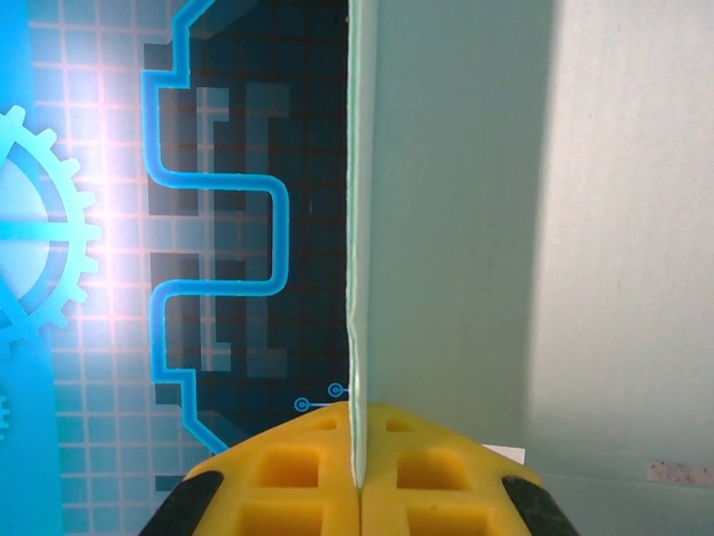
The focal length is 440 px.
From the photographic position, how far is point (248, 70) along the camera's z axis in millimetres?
452

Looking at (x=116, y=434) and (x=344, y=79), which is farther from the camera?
(x=116, y=434)

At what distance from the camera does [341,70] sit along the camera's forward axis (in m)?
0.458

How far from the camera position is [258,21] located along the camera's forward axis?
1.462 feet

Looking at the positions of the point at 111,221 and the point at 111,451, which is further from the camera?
the point at 111,451

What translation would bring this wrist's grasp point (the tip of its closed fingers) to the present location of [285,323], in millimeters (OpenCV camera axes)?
(-83, 29, 400)

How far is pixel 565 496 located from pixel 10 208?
560 mm

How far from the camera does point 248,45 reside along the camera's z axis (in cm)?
44.8

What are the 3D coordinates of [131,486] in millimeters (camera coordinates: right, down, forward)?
(-268, 259, 509)

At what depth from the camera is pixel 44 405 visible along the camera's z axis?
489 millimetres

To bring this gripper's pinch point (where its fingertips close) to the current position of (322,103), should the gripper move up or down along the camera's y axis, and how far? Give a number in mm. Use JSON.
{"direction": "up", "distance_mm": 209}

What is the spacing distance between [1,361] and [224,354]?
0.802ft

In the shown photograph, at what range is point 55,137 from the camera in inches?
17.70

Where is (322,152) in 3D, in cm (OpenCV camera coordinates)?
(-3.7, -12.4, 46.8)

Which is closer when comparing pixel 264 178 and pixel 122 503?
pixel 264 178

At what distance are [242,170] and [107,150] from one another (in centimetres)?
14.2

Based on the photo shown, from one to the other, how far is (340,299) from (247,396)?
0.517 feet

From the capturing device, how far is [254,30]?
0.447 meters

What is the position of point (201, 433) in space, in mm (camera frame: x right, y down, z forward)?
(-182, 194, 505)

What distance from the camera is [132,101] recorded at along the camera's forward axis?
1.472 ft

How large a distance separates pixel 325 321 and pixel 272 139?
0.681 ft

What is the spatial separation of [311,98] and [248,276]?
0.203m

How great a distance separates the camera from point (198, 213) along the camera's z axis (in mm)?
469

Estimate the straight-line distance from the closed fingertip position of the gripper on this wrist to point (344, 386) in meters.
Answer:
0.427
